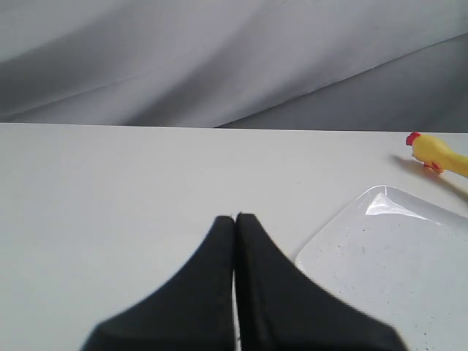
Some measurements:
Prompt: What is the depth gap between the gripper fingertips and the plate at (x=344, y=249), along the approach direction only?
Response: 241 mm.

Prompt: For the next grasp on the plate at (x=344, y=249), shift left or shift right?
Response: Right.

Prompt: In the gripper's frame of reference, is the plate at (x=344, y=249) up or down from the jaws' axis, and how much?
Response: 164 mm down.

